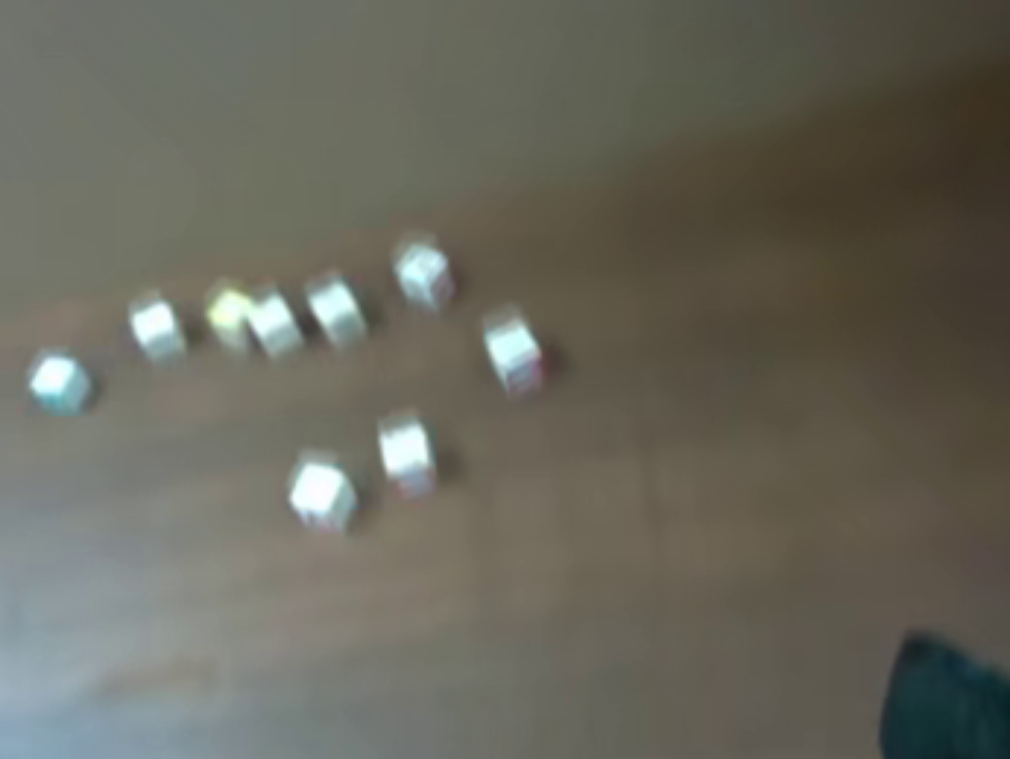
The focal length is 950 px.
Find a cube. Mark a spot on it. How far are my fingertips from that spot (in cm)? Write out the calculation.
Where the fingertips would meet: at (425, 680), depth ≈ 9.5 cm
Cube: at (323, 493), depth ≈ 62.5 cm
Forward = object depth − fingertip depth = 62.5 − 9.5 = 53.0 cm
Right of the fingertips ≈ -6.8 cm
Down from the fingertips ≈ 7.2 cm
Distance = √(forward² + right² + down²) = √(53.0² + (-6.8)² + 7.2²) = 53.9 cm
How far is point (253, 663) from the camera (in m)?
0.585
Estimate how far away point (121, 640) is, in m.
0.617
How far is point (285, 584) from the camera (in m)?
0.616
